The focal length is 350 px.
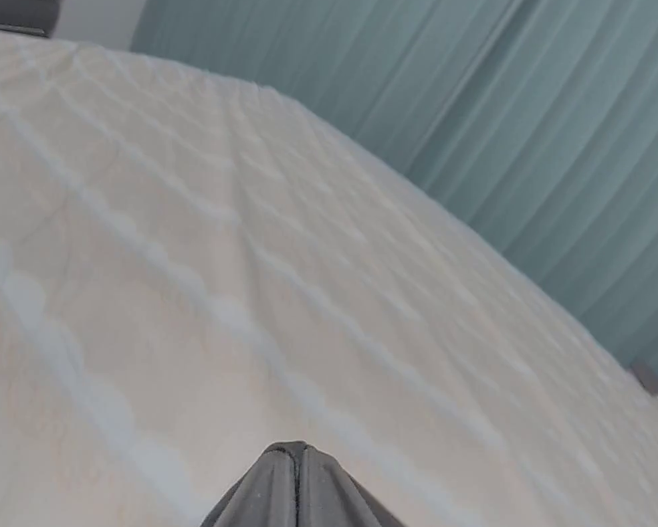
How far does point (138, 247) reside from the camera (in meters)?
0.172

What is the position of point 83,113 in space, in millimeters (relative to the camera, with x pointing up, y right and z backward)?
(142, -223, -259)

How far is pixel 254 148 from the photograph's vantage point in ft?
1.392

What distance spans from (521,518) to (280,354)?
0.182 metres

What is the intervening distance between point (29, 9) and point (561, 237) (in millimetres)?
2496

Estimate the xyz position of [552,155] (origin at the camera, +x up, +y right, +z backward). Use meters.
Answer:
(0.394, 0.816, -1.129)

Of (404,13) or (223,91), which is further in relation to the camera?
(404,13)

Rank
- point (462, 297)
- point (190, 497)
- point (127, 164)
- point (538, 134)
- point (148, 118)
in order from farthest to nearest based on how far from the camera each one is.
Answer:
1. point (538, 134)
2. point (462, 297)
3. point (148, 118)
4. point (127, 164)
5. point (190, 497)

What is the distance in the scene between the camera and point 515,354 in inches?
14.77

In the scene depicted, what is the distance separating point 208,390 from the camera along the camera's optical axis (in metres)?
0.131

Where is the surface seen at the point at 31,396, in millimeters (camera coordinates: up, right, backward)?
(-44, -98, -85)

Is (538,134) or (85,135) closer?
(85,135)

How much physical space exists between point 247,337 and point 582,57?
1.473 m

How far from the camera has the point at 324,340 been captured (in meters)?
0.203

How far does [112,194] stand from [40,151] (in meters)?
0.068

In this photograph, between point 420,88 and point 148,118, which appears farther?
point 420,88

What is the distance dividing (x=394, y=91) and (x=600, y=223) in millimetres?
923

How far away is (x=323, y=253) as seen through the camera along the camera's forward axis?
0.293m

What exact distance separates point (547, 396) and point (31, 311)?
44.7 centimetres

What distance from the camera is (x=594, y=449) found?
1.007ft

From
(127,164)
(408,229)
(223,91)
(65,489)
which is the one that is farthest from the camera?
(223,91)

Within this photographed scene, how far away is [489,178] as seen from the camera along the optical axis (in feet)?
4.057

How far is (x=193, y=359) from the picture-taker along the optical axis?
138 millimetres
